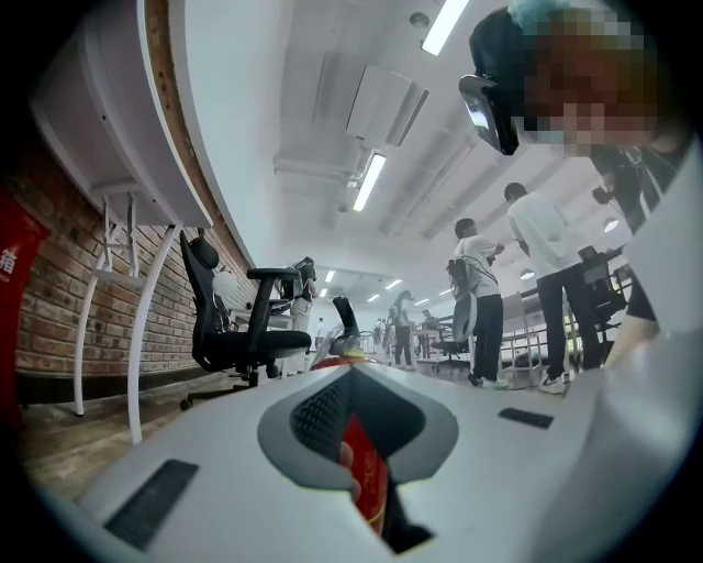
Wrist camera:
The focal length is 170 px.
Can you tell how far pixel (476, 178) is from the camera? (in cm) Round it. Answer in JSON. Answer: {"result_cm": 244}
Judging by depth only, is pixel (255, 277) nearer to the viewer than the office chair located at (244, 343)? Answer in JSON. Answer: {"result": false}
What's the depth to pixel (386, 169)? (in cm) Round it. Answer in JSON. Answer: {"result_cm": 253}
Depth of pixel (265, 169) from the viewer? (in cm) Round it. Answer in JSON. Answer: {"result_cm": 177}
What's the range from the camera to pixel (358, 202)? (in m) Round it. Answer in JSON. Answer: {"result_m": 2.90}
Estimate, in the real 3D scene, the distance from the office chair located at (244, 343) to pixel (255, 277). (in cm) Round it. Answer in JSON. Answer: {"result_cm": 28}
